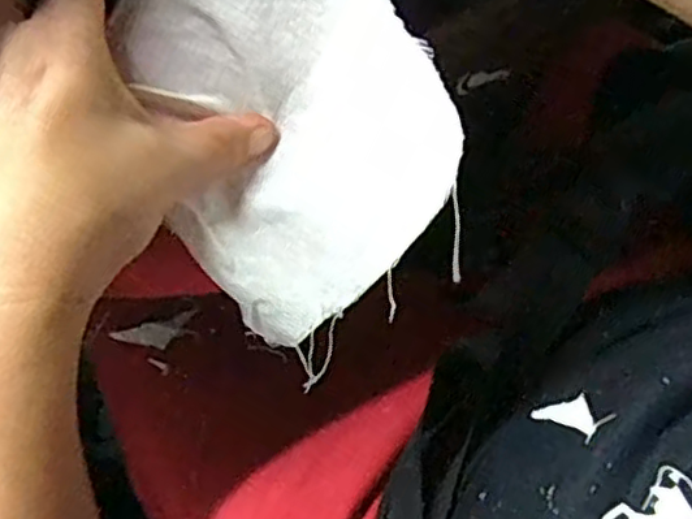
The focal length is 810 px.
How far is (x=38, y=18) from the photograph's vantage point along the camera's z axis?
26.6cm

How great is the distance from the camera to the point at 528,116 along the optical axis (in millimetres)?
415

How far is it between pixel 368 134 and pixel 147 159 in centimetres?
7.7

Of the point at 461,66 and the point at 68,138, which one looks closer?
the point at 68,138

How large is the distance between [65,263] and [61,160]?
3.2cm

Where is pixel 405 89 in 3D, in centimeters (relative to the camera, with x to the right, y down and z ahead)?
(2.0, -5.8, 27.9)

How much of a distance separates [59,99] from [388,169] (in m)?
0.109

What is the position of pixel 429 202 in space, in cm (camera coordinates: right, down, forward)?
(2.9, -1.9, 27.7)

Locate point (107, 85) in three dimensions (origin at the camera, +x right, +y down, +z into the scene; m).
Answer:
(-0.078, -0.057, 0.267)

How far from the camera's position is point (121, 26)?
307mm

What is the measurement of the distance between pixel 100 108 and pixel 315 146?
7.7cm

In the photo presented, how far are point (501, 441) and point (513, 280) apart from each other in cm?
9.2

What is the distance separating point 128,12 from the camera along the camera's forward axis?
30.7 cm

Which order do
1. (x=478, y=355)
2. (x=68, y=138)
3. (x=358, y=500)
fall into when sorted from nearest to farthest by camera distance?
(x=68, y=138) → (x=478, y=355) → (x=358, y=500)

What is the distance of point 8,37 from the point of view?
0.265 meters

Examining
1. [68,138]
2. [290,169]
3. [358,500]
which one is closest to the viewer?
[68,138]

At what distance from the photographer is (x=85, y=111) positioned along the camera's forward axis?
9.96 inches

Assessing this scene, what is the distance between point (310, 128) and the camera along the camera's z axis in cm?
29.8

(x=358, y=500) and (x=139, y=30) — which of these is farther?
(x=358, y=500)

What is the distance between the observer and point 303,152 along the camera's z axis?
297 mm

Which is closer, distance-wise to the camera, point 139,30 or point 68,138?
point 68,138

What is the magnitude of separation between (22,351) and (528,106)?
285mm

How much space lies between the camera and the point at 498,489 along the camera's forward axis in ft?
1.029
